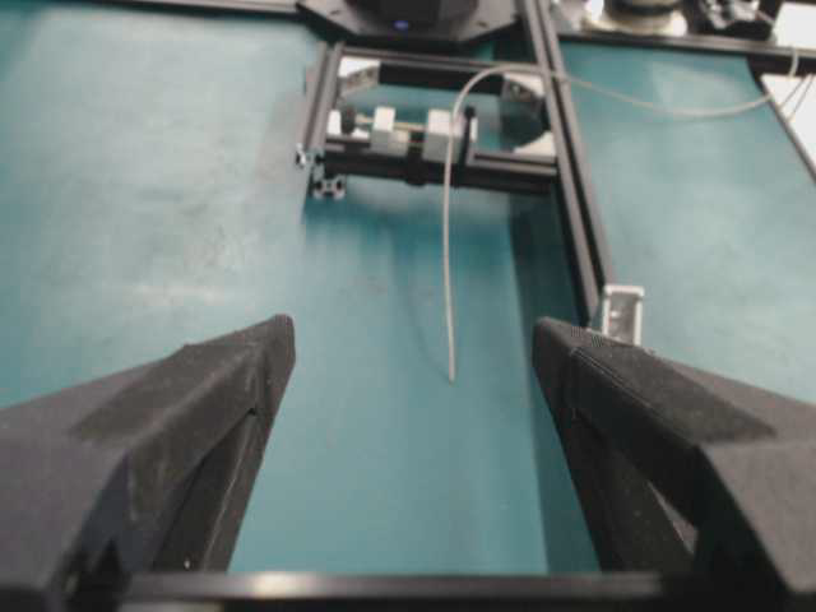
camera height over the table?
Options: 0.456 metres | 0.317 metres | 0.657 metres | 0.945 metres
0.317 metres
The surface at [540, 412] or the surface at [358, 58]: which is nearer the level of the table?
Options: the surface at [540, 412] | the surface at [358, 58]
the surface at [540, 412]
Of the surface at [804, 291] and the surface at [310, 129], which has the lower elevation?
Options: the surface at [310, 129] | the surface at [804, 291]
the surface at [804, 291]
